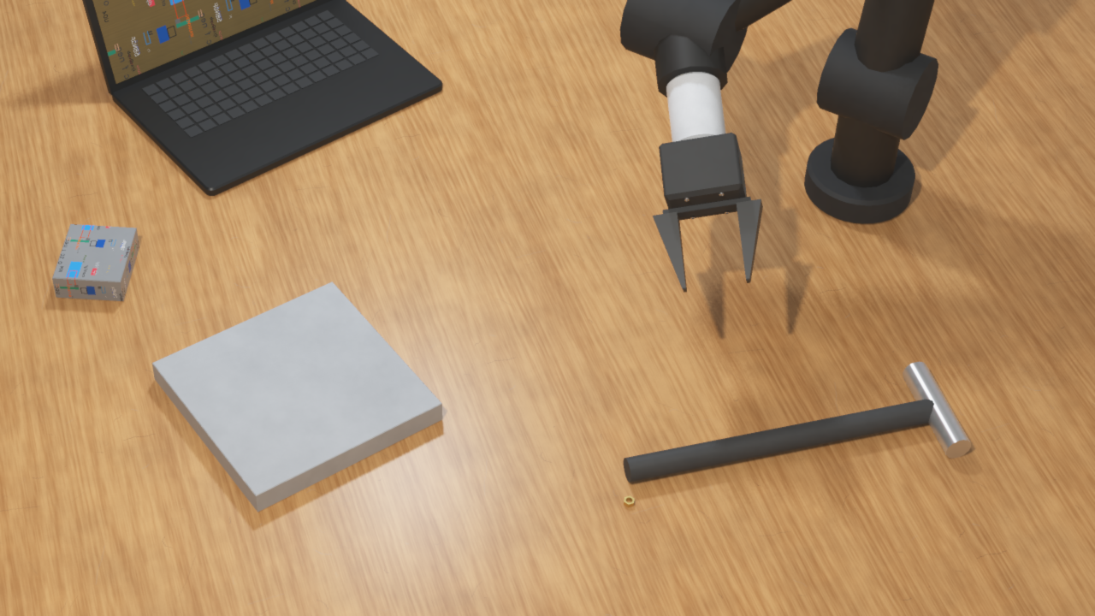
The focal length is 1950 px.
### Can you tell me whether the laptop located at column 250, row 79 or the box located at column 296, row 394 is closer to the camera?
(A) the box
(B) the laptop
(A) the box

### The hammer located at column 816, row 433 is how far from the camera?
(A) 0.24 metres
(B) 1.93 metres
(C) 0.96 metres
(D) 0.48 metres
(B) 1.93 metres

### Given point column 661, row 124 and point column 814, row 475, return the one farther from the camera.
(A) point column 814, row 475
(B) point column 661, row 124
(B) point column 661, row 124

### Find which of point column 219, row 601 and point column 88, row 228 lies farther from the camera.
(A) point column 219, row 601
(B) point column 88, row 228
(B) point column 88, row 228

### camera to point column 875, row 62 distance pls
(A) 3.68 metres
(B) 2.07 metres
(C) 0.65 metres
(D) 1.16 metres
(B) 2.07 metres

